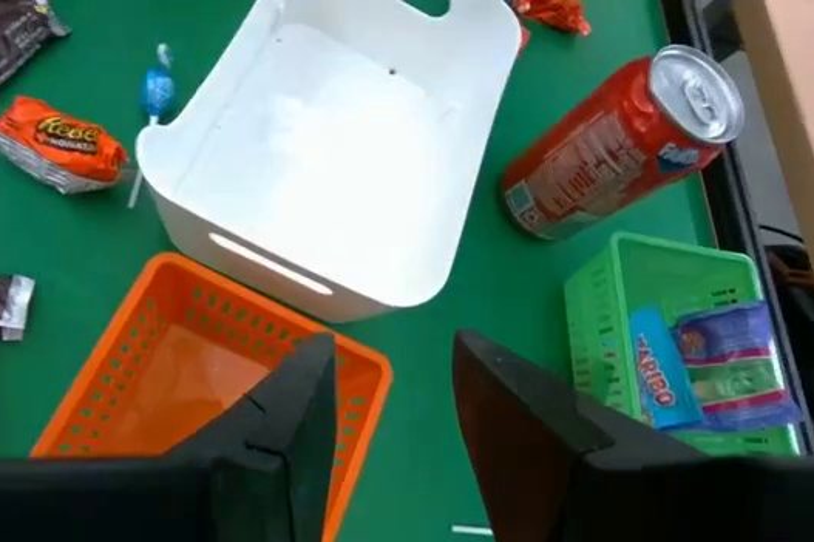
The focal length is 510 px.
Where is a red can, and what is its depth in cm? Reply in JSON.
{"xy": [647, 130], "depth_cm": 23.6}
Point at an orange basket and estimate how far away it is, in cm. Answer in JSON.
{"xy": [198, 337], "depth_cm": 25.2}
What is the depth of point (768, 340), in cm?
28.5
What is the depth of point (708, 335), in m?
0.306
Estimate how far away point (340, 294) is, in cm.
21.3
